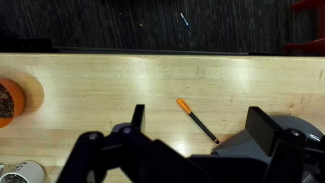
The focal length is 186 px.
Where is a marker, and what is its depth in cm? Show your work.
Position in the image: (198, 122)
Endpoints: (177, 98), (217, 144)
Apparent span = √((217 − 177)² + (144 − 98)²) = 61 px
Actual span ≈ 14.7 cm
Distance = focal length × actual span ÷ apparent span = 186 × 14.7 ÷ 61 = 44.8 cm
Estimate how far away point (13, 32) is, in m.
1.263
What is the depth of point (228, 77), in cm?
41.7
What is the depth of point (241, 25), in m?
1.191
